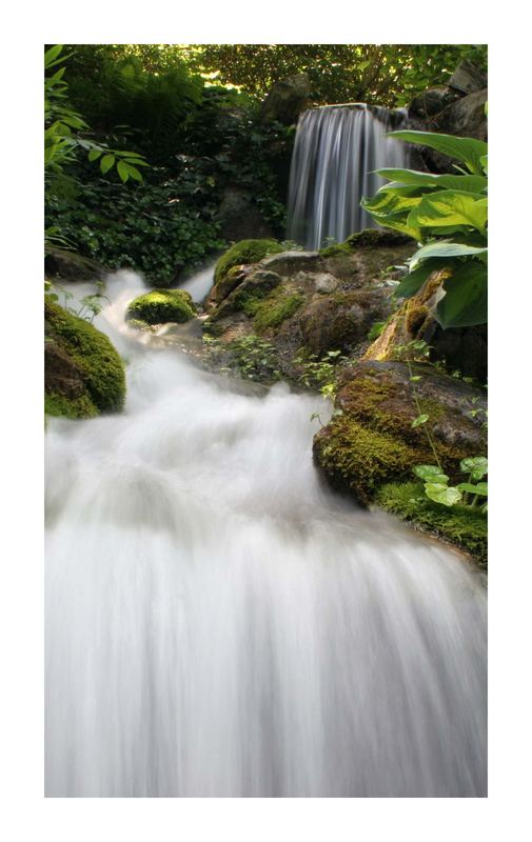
Work out how far the mossy rock at pixel (390,428) is from the camera's viewpoint.
247 centimetres.

